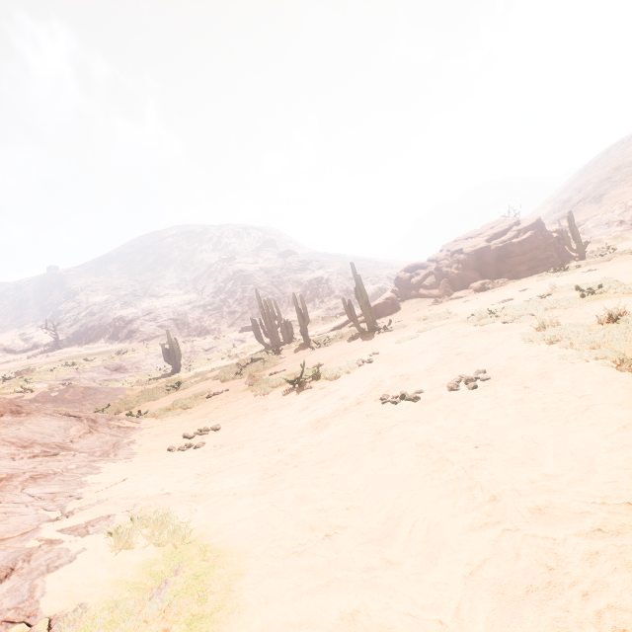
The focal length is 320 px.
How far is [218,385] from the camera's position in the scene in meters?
14.0

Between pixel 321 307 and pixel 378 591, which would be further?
pixel 321 307

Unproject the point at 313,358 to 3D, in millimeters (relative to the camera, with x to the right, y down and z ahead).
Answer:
(-104, 1818, 13375)

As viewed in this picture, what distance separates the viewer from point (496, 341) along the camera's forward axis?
277 inches

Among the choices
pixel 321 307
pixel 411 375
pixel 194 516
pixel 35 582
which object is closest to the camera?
pixel 35 582

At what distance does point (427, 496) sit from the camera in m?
2.59

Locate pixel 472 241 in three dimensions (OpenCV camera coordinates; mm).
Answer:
(12383, -5898, 25000)

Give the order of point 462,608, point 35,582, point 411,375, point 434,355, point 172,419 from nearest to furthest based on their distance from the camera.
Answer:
point 462,608 < point 35,582 < point 411,375 < point 434,355 < point 172,419

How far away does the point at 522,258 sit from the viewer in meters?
21.9

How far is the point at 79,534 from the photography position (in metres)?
2.61

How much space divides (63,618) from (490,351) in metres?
6.83

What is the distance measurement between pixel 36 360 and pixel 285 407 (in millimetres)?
60649

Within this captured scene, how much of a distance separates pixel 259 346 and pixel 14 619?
115 feet

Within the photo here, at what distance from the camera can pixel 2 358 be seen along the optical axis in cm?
5647

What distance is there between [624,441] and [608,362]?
2118 millimetres

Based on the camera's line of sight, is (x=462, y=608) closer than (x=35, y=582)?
Yes

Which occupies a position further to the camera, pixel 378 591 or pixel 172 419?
pixel 172 419

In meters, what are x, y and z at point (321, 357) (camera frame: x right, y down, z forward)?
(0.22, 1.71, 12.88)

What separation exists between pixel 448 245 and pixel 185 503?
3100cm

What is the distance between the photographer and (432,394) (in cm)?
492

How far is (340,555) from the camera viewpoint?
2.23m

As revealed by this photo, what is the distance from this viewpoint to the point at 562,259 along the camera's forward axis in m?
25.4

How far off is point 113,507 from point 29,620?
1461 mm
